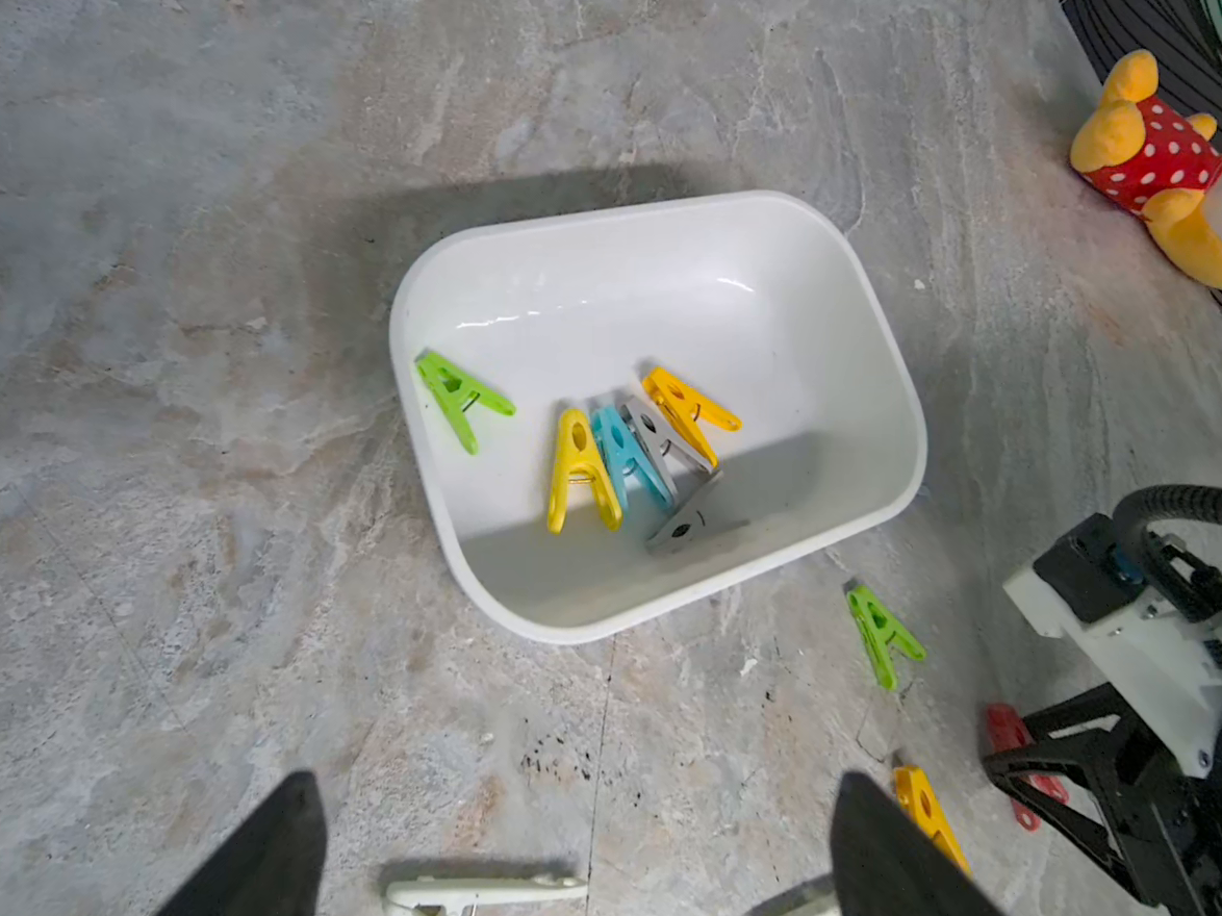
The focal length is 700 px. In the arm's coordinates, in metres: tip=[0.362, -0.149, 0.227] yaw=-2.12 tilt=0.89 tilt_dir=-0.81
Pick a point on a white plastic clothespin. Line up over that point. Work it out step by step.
White plastic clothespin: pixel (429, 909)
Spot straight below the gripper: (415, 728)
Error right in the picture: about 0.010 m
Error up in the picture: about -0.060 m
Picture right, in the arm's axes = (cos(yaw), sin(yaw)) = (cos(-2.12), sin(-2.12)) = (-0.522, -0.853)
Picture up, in the arm's axes = (-sin(yaw), cos(yaw)) = (0.853, -0.522)
Move = error right * picture right + error up * picture up = 0.010 * (-0.522, -0.853) + (-0.060) * (0.853, -0.522) = (-0.056, 0.023) m
Goal = tip + move = (0.362, -0.149) + (-0.056, 0.023) = (0.306, -0.126) m
Distance to move = sqrt((-0.056)^2 + 0.023^2) = 0.061 m
Lined up already (within 0.02 m)? 0.061 >= 0.02, so no
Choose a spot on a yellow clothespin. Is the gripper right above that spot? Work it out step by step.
Yellow clothespin: pixel (575, 466)
Spot straight below the gripper: (415, 728)
Error right in the picture: about 0.065 m
Error up in the picture: about 0.107 m
Picture right, in the arm's axes = (cos(yaw), sin(yaw)) = (cos(-2.12), sin(-2.12)) = (-0.522, -0.853)
Picture up, in the arm's axes = (-sin(yaw), cos(yaw)) = (0.853, -0.522)
Move = error right * picture right + error up * picture up = 0.065 * (-0.522, -0.853) + 0.107 * (0.853, -0.522) = (0.057, -0.111) m
Goal = tip + move = (0.362, -0.149) + (0.057, -0.111) = (0.419, -0.260) m
Distance to move = sqrt(0.057^2 + (-0.111)^2) = 0.125 m
Lined up (within 0.02 m)? 0.125 >= 0.02, so no
